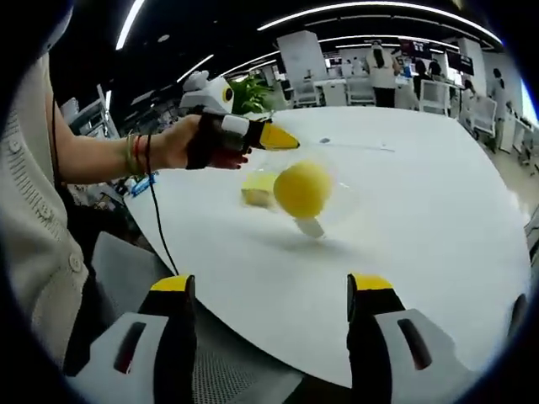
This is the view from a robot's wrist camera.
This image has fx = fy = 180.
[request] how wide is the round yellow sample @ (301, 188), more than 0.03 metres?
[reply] Yep
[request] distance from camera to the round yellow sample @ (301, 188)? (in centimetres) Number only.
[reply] 23.1
